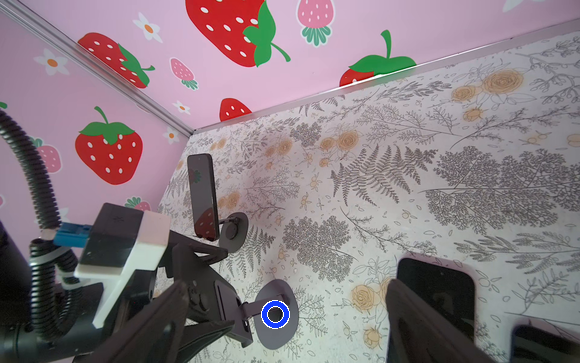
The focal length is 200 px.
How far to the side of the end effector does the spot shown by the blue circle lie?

0.7 inches left

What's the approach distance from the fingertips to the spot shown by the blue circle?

5.1 inches

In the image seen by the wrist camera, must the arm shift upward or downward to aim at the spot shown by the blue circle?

Down

